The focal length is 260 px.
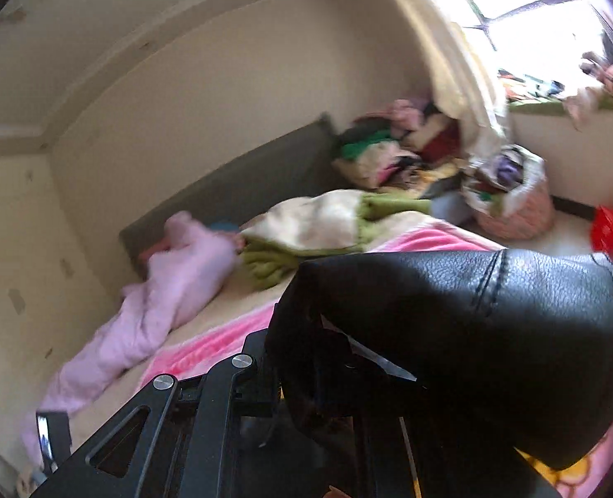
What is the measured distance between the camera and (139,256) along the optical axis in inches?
77.79

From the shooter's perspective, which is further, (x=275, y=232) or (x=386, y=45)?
(x=386, y=45)

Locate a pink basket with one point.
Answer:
[513, 201]

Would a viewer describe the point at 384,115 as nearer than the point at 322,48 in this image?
Yes

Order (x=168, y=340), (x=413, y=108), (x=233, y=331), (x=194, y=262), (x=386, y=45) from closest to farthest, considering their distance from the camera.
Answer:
(x=233, y=331) < (x=168, y=340) < (x=194, y=262) < (x=413, y=108) < (x=386, y=45)

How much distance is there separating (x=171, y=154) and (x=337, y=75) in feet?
5.556

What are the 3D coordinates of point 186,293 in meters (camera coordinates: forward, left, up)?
(0.946, 0.489, -0.184)

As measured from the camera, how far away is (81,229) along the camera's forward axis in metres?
2.055

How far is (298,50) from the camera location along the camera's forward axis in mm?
1823

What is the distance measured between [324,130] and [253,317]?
168.0cm

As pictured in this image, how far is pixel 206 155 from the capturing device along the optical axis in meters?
2.034

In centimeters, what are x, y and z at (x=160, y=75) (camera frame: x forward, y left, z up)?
(175.5, 141.4, 172.4)

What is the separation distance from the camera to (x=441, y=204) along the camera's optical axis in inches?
53.62

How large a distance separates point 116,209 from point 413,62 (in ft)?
10.256

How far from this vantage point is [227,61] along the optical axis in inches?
71.04

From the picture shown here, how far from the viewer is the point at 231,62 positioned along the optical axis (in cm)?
181.1

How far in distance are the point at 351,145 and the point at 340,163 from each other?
28.3 cm

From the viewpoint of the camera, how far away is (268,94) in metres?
1.930
